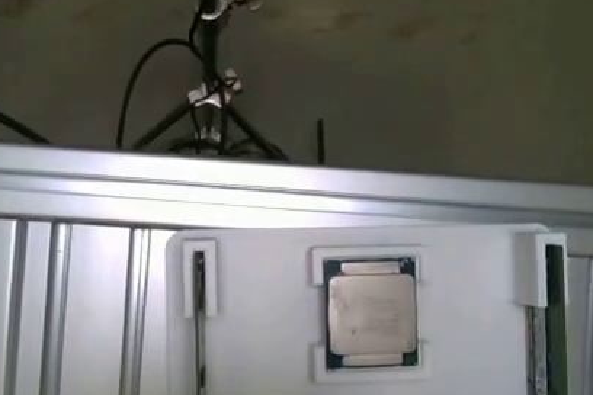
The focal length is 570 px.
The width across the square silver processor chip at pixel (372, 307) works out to 42 mm.
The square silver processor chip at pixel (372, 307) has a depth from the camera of 272 mm.
